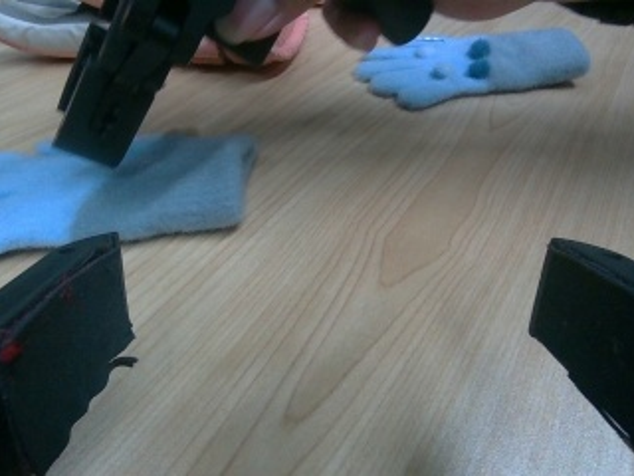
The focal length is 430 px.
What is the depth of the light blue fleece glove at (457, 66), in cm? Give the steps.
True span ≈ 12.7 cm
Opposite edges: (368, 83), (581, 44)
Span in pixels = sqrt((581 - 368)^2 + (83 - 44)^2) = 217 px
Depth = focal length * true span / span in pixels = 430 * 12.7 / 217 = 25.2 cm
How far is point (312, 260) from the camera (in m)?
0.164
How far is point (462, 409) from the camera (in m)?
0.123
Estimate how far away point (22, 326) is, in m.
0.063
